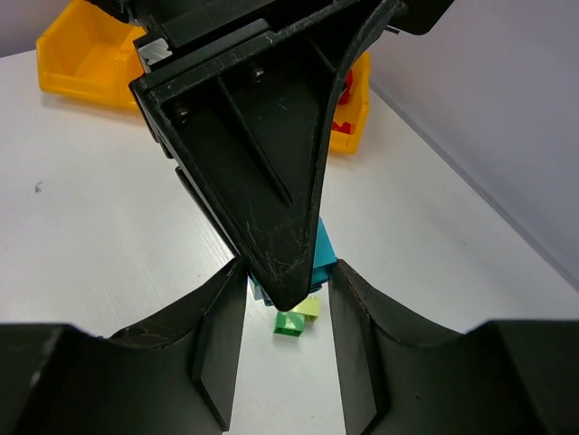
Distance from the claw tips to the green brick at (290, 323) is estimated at two hundred sixty-four millimetres.
